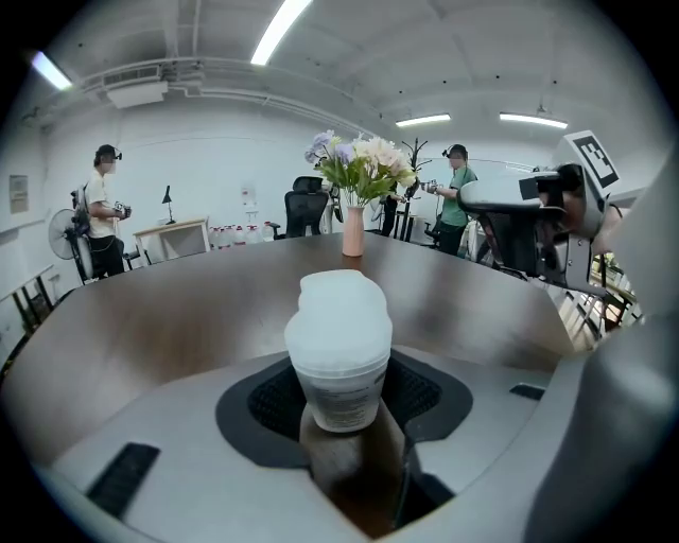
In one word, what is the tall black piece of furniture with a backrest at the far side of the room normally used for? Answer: Sitting
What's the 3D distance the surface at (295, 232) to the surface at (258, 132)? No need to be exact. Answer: 234 centimetres.
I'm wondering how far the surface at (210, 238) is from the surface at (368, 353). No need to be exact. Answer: 307 centimetres.
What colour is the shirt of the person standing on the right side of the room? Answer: The person's shirt is green.
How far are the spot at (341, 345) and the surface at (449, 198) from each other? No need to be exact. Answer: 187 centimetres.
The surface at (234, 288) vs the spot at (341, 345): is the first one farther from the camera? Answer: Yes.
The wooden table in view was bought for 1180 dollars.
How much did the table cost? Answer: The table cost 1180 dollars.
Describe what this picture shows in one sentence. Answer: A wide fisheye view shows a gripper around a white tub on a dark brown table, with flowers in a vase and people wearing headgear in a bright white room behind.
